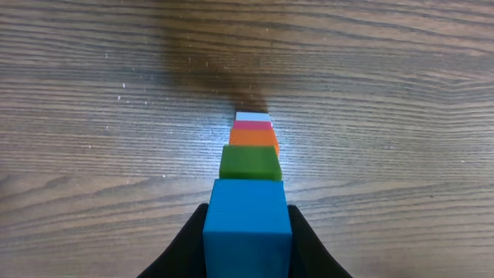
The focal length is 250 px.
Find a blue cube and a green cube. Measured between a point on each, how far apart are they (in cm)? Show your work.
Blue cube: pixel (248, 228), depth ≈ 7.5 cm
Green cube: pixel (249, 161), depth ≈ 11.0 cm
Offset across the image ≈ 1.7 cm
Depth offset = 11.0 - 7.5 = 3.5 cm
Total distance = √(offset across the image² + depth offset²) = √(1.7² + 3.5²) = 3.9 cm
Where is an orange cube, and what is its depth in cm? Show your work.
Pixel: (244, 137)
Opposite edges: (231, 132), (277, 142)
Size in pixels = √((277 - 231)² + (142 - 132)²) = 47 px
Real size ≈ 2.7 cm
Depth = focal length · real size / size in pixels = 250 · 2.7 / 47 = 14.4 cm
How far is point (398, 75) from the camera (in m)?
0.192
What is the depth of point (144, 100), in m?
0.194
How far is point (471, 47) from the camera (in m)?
0.186
